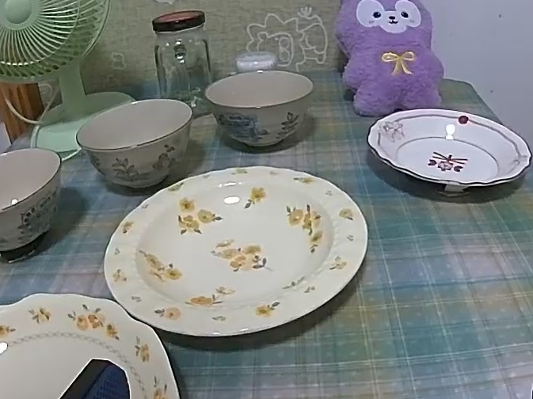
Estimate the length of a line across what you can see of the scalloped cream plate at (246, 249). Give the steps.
Real span ≈ 20.4 cm
Opposite edges: (105, 270), (366, 233)
Apparent span = √((366 - 105)² + (270 - 233)²) = 264 px
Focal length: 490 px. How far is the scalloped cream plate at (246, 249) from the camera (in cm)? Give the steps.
Depth = focal length × real span / apparent span = 490 × 20.4 / 264 = 37.9 cm
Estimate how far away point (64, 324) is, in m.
0.307
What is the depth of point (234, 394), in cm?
29.4
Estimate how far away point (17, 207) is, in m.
0.350
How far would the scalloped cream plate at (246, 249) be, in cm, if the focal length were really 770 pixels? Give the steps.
Depth = focal length × real span / apparent span = 770 × 20.4 / 264 = 59.5 cm
